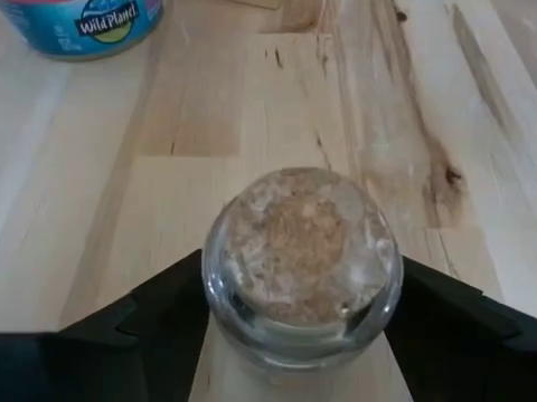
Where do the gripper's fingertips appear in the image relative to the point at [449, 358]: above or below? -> above
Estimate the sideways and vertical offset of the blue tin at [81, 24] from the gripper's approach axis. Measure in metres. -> 0.088 m left, 0.078 m up
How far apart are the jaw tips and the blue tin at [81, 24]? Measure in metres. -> 0.147 m
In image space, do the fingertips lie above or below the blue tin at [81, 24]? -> below
